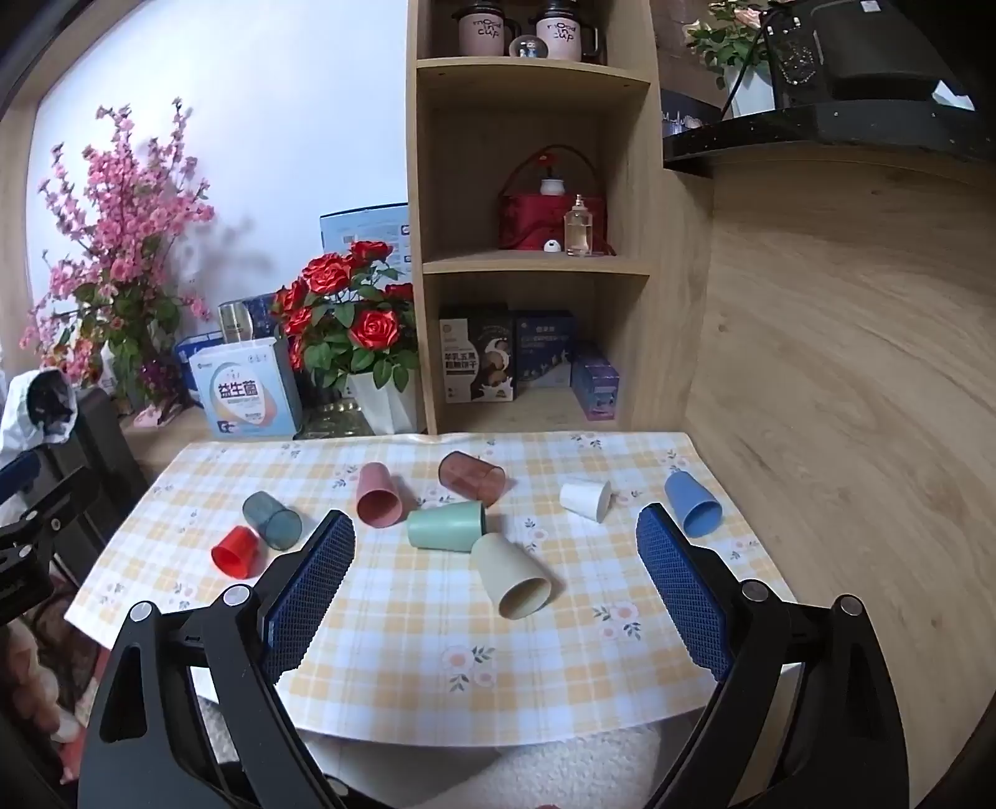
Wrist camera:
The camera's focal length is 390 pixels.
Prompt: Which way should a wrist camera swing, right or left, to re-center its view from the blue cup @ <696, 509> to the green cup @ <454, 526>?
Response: left

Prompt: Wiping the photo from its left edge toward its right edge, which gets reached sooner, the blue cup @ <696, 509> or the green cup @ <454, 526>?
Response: the green cup

